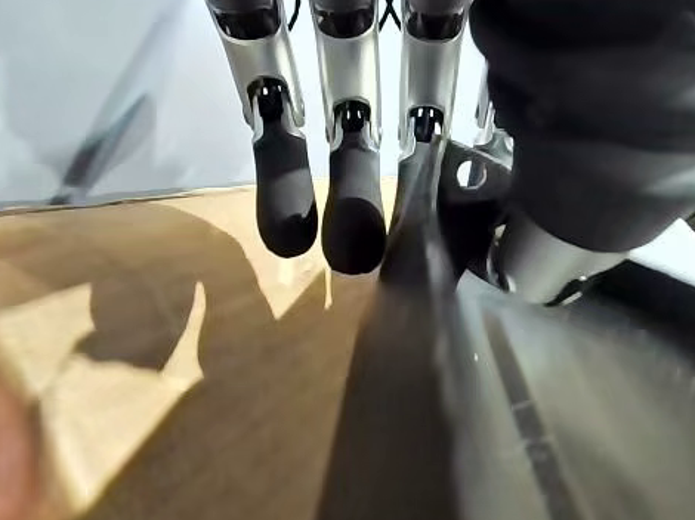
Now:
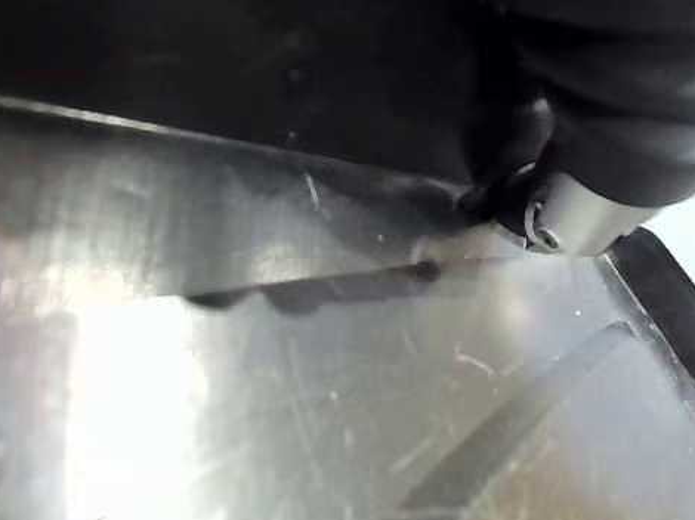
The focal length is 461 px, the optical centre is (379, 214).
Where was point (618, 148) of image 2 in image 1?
on the gripper
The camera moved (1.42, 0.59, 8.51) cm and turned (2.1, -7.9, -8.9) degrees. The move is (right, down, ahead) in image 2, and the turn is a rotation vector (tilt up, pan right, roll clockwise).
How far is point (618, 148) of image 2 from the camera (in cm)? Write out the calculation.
Same point in image 1: it moves with the camera, so can't triangulate
Depth by eye ≈ 7.0 cm
